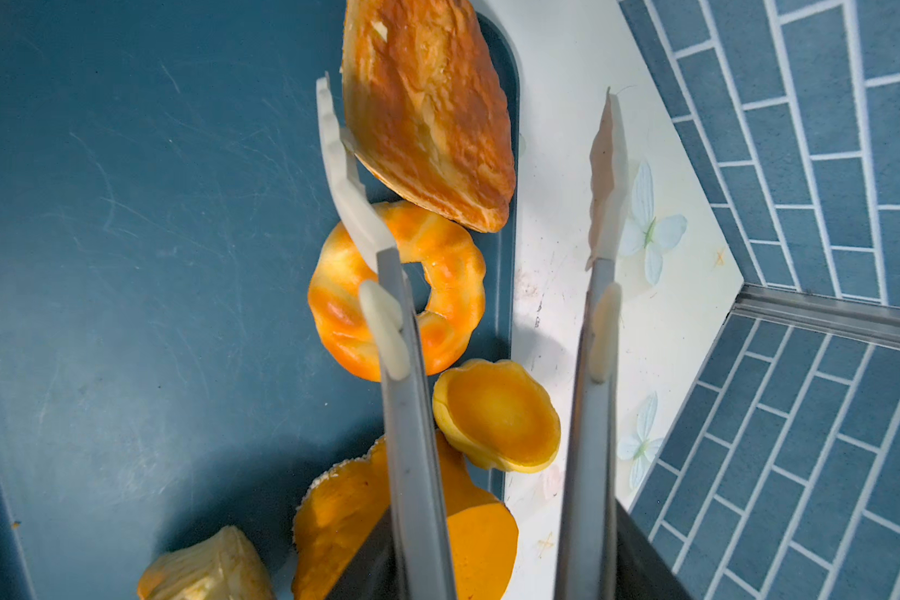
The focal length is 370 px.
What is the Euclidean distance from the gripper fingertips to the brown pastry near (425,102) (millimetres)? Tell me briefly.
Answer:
Estimated at 154 mm.
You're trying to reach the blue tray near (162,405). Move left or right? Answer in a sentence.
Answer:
Pretty sure it's left.
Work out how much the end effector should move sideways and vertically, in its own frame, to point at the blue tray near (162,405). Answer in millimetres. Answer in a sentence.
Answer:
Go 165 mm left and 36 mm down.
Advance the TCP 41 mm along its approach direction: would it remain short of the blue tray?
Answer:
yes
